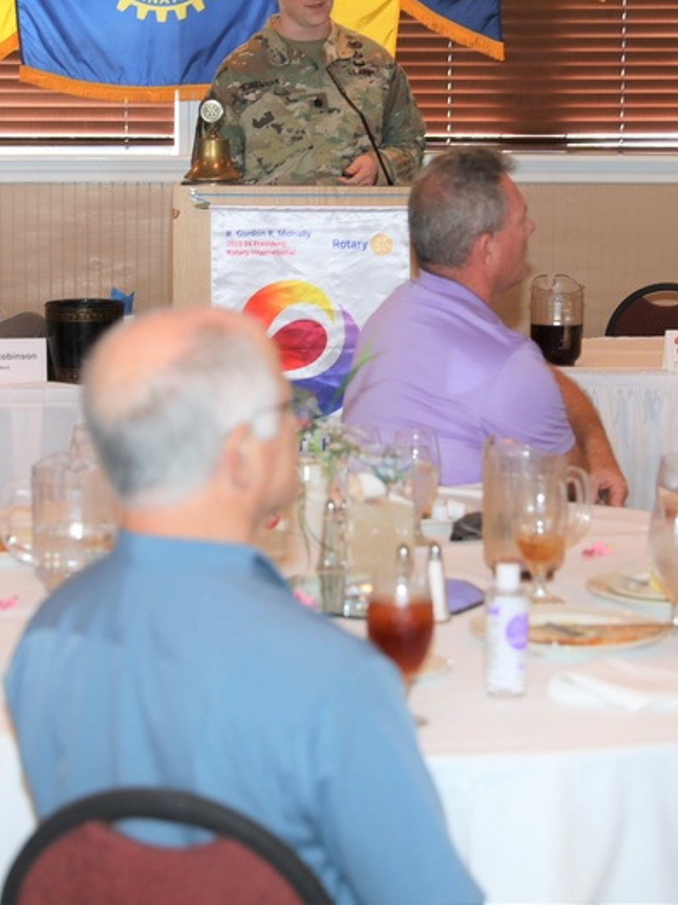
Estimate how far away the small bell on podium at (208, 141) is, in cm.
403.1
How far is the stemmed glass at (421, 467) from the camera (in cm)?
248.0
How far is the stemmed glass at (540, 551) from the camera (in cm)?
217.4
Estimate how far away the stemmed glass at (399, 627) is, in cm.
179.6
